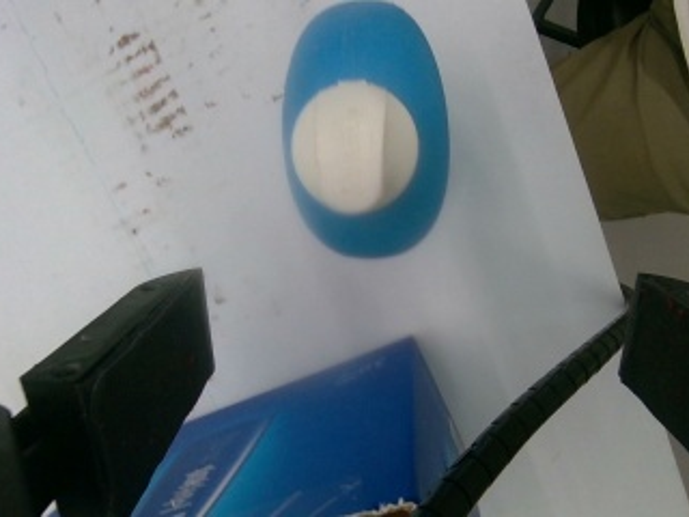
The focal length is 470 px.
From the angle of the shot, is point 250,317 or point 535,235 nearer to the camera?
point 535,235

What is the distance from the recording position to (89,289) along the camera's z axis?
0.349 m

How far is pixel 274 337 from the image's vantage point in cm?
33.7

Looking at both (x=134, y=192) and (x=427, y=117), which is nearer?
(x=427, y=117)

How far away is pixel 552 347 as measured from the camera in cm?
31.3

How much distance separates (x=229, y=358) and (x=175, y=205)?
0.116m

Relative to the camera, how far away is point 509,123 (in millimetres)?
293

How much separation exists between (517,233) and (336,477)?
0.632 feet

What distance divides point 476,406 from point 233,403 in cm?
17.8

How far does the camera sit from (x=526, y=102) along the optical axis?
28.9cm

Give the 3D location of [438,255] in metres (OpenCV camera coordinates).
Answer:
(0.064, -0.002, 0.313)

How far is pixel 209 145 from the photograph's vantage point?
12.62 inches

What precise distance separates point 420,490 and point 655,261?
94.7 centimetres

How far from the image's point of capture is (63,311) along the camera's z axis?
1.165 feet

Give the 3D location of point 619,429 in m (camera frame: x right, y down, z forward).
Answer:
(0.193, 0.121, 0.317)

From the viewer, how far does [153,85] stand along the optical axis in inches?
12.56

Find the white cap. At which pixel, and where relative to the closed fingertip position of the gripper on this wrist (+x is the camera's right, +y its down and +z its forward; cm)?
(356,151), offset (-1.3, -3.4, 0.1)
